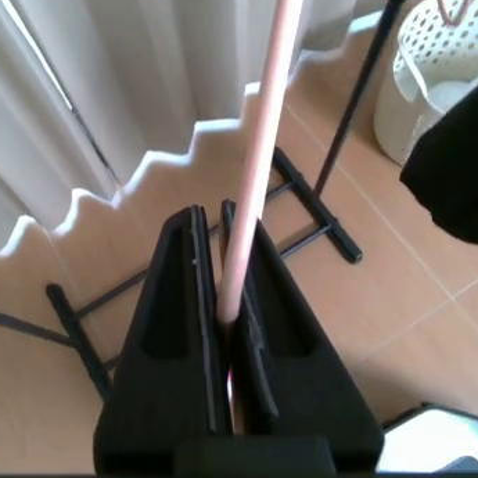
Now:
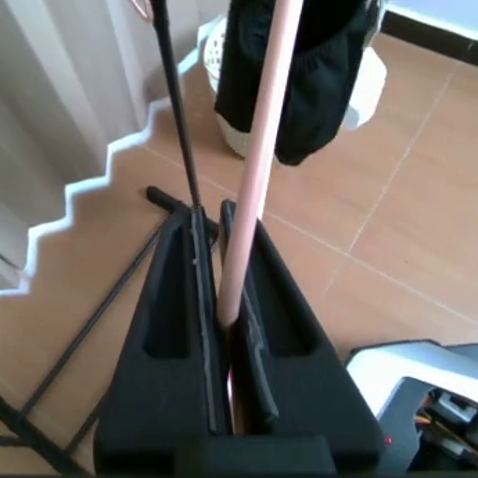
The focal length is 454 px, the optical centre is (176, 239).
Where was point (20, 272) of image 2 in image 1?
[119, 186]
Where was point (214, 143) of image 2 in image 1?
[360, 125]
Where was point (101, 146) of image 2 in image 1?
[242, 85]
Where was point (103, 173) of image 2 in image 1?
[237, 117]
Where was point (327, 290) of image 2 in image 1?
[415, 325]
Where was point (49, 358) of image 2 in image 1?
[117, 274]
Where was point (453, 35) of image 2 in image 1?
out of view
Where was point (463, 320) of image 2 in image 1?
out of view
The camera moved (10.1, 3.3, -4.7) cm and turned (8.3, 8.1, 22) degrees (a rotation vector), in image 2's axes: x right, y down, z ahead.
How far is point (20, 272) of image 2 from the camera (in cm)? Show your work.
Same point in image 1: (119, 186)
Lens distortion: small
Without the rotation = (119, 186) rotated by (-8.3, -8.1, -22) degrees = (50, 288)
Shift in x = 50 − 20 = 30 px
Pixels from centre = 50 − 176 = -126 px
Depth = (focal length × move right − pixels from centre × move ahead) / shift = (454 × 10.1 − (-126) × (-4.7)) / 30 = (4585.4 − 592.2) / 30 = 3993.2 / 30 = 133.1 cm
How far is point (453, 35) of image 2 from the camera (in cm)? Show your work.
Same point in image 1: out of view, so can't triangulate
Depth by eye ≈ 143.0 cm
